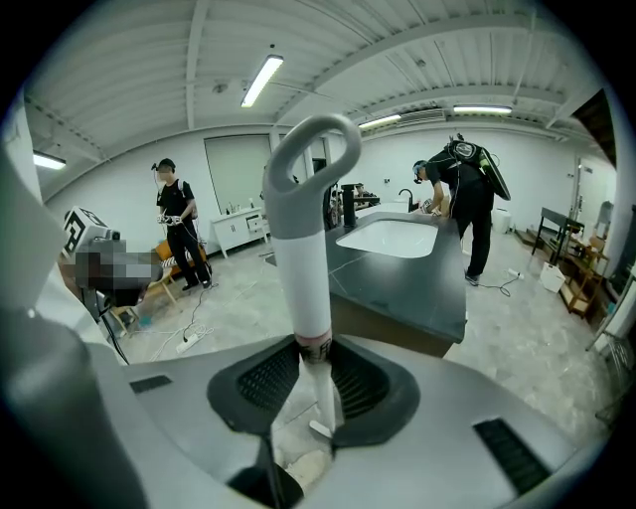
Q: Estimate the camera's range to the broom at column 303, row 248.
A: 0.069 m
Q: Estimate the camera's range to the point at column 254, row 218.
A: 2.824 m
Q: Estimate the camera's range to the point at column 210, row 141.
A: 2.238 m
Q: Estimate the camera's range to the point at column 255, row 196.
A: 3.177 m
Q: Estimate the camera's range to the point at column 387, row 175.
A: 4.219 m
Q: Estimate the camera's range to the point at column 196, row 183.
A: 2.330 m
